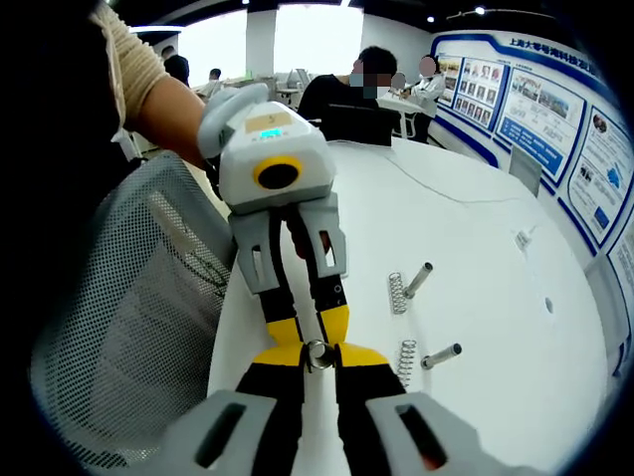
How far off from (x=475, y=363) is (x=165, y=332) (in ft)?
1.157

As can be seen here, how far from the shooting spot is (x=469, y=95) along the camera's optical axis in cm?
200.5

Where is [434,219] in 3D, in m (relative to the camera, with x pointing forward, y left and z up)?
(0.349, -0.219, 0.036)

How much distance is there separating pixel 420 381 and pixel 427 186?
1.357 feet

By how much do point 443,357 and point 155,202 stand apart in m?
0.330

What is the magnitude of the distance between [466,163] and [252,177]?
0.828m

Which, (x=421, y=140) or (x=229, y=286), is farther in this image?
(x=421, y=140)

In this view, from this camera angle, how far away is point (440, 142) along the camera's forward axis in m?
3.055

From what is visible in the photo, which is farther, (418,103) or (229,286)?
(418,103)

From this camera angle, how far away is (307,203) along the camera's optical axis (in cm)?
15.3

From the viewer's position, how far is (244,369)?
168 mm

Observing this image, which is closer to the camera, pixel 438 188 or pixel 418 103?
pixel 438 188

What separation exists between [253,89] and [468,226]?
427 millimetres

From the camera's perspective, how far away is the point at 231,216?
14.8cm

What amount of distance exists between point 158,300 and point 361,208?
12.74 inches

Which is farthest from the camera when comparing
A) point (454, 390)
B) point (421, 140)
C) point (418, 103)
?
point (421, 140)

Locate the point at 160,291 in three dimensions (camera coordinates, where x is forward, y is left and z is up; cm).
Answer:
(17.0, 16.4, -5.4)

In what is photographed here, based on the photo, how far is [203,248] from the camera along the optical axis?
0.261 metres

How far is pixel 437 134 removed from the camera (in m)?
3.111

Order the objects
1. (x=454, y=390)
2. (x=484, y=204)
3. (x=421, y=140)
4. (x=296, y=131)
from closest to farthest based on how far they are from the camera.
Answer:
(x=296, y=131)
(x=454, y=390)
(x=484, y=204)
(x=421, y=140)

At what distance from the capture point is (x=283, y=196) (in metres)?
0.140

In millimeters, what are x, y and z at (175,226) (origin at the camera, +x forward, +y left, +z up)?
(211, 169, 15)

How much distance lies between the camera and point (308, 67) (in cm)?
319.2
